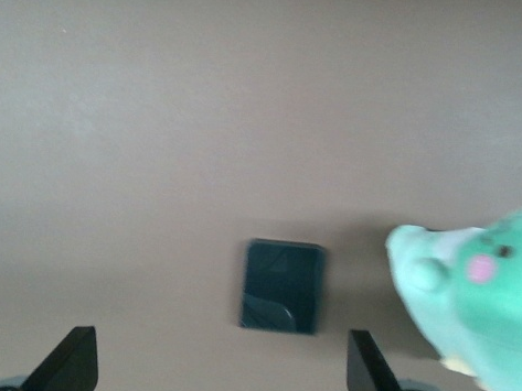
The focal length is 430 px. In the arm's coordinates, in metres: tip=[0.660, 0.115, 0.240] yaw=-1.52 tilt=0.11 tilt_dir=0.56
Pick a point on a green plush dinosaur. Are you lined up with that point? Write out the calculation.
Green plush dinosaur: pixel (517, 293)
Where the gripper would land: (254, 242)
Error right in the image ≈ 0.151 m
Error up in the image ≈ -0.005 m
Image right, in the arm's axes = (cos(yaw), sin(yaw)) = (cos(-1.52), sin(-1.52)) = (0.051, -0.999)
Image up, in the arm's axes = (-sin(yaw), cos(yaw)) = (0.999, 0.051)
Move = error right · image right + error up · image up = 0.151 · (0.051, -0.999) + (-0.005) · (0.999, 0.051) = (0.003, -0.151) m
Goal = tip + move = (0.660, 0.115) + (0.003, -0.151) = (0.663, -0.036) m
Length of the move = √(0.003² + (-0.151)²) = 0.151 m
Lined up (within 0.02 m)? 0.151 ≥ 0.02, so no
